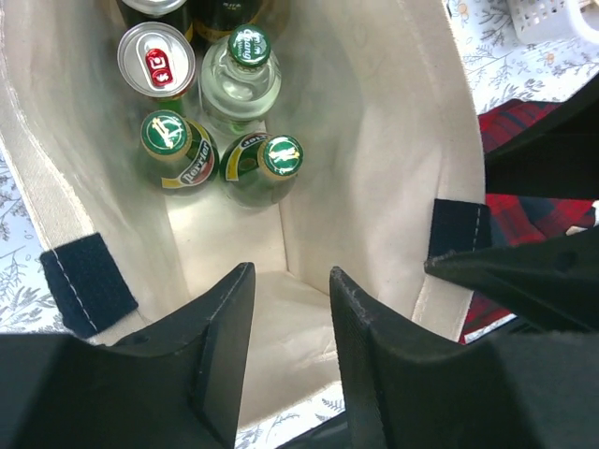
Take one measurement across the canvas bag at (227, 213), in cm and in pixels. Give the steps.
Physical size ≈ 18.7 cm
Edges: (30, 213), (431, 213)
Size in pixels = 431 − 30 = 401 px
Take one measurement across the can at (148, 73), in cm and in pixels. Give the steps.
Physical size ≈ 4.9 cm
Edges: (123, 76), (194, 68)
Size in pixels = √((194 − 123)² + (76 − 68)²) = 71 px
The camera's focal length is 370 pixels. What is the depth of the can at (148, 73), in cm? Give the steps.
Distance = focal length × physical size / size in pixels = 370 × 4.9 / 71 = 25.5 cm
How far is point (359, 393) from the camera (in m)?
0.067
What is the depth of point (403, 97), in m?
0.205
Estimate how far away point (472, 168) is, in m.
0.186
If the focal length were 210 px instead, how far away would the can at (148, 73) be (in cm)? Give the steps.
Distance = focal length × physical size / size in pixels = 210 × 4.9 / 71 = 14.5 cm
